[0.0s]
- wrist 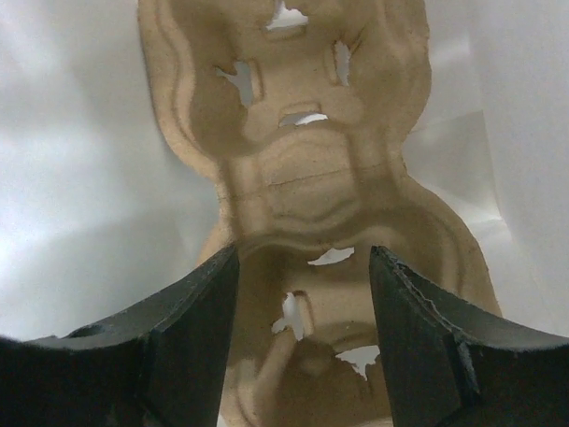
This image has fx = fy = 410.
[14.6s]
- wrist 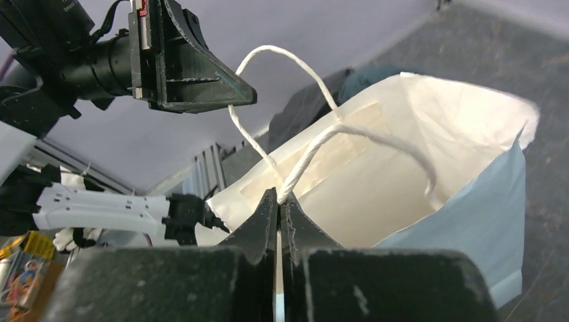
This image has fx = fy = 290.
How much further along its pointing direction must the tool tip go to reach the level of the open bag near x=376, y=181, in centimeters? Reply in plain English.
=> Around 6.4 cm forward.
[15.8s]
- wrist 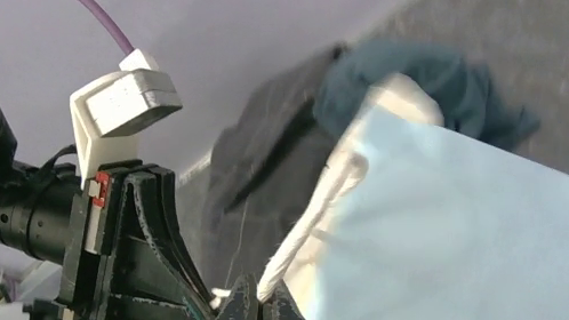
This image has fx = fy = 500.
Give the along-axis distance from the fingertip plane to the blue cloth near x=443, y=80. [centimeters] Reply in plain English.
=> Still 28.1 cm.
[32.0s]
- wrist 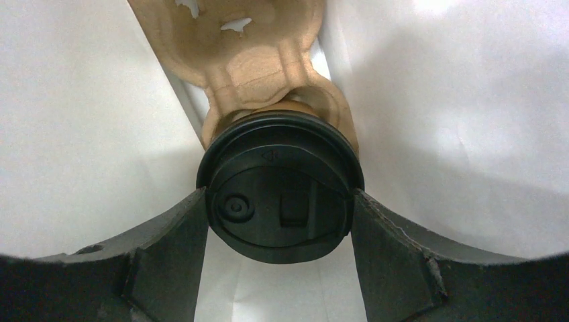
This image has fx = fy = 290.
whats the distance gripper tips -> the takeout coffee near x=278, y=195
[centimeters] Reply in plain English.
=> 1.2 cm from the fingertips.
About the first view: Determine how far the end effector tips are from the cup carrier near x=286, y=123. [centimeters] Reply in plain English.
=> About 4.9 cm.
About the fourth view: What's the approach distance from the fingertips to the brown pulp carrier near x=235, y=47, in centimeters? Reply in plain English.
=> About 8.5 cm, forward only.
